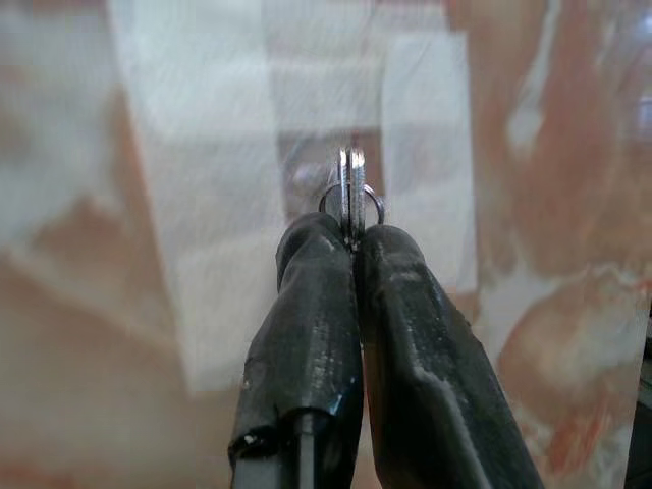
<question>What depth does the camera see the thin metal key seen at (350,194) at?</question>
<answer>Around 115 mm</answer>
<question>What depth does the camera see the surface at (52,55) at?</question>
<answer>Around 87 mm</answer>
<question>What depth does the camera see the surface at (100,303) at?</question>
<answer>Around 101 mm</answer>
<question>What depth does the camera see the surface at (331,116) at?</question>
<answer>Around 112 mm</answer>
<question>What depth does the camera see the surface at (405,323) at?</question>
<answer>Around 62 mm</answer>
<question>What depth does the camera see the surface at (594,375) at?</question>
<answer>Around 189 mm</answer>
